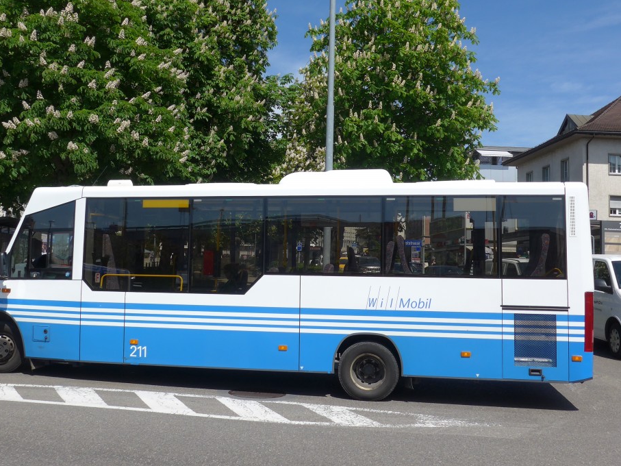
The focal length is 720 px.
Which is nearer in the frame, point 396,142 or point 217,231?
point 217,231

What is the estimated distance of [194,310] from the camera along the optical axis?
9.66 metres

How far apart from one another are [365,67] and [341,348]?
51.3 ft

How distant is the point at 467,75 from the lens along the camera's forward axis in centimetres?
2406

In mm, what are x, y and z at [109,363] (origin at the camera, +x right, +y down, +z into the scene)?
(-2832, 1835, 10102)

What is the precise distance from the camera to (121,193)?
10100mm

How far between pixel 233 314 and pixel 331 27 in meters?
9.29

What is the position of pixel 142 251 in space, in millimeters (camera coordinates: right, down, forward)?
(-2343, 263, 9952)

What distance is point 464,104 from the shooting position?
2367 centimetres

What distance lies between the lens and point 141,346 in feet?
32.2

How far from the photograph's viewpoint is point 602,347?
1529cm

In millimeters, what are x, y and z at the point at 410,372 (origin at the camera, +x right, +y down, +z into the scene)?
(1245, 1738, 9152)

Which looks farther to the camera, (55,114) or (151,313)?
(55,114)

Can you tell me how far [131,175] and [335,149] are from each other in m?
7.23

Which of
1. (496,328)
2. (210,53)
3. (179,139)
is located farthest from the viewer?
(210,53)

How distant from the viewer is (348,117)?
2286 cm

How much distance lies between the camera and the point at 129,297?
9.88m

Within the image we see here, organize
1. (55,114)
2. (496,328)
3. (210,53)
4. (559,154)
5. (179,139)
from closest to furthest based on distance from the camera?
(496,328)
(55,114)
(179,139)
(210,53)
(559,154)

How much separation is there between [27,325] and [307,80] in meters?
18.6

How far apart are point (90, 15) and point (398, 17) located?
1162 centimetres

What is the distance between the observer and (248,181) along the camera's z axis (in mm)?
26134

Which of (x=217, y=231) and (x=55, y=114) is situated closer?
(x=217, y=231)

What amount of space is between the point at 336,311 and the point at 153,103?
11024 mm
